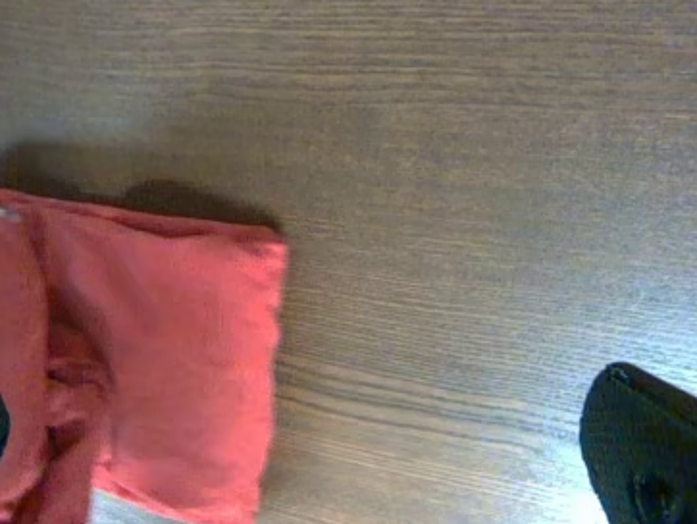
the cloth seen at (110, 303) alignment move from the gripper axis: 9.7 centimeters left, 10.9 centimeters down
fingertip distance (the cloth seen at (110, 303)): 25.5 centimeters
